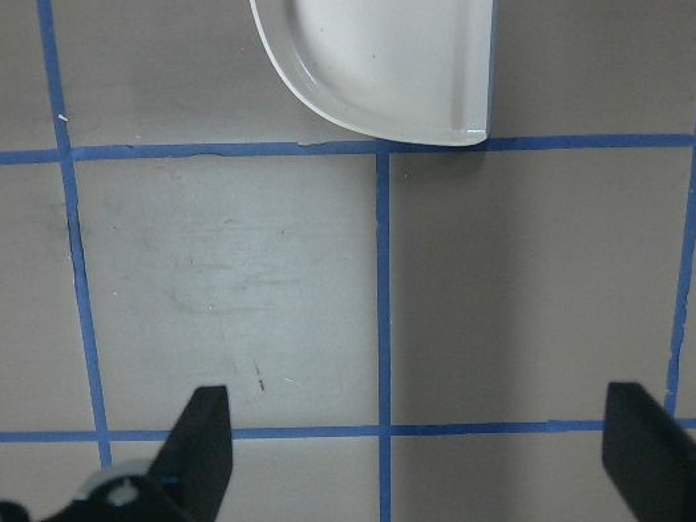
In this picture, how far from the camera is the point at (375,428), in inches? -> about 19.6 inches
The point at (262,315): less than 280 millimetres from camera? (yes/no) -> no
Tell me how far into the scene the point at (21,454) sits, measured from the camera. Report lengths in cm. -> about 50.8 centimetres
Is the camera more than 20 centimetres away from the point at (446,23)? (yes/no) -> yes
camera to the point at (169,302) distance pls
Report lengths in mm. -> about 485 millimetres
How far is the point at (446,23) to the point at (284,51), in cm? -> about 11.4 centimetres
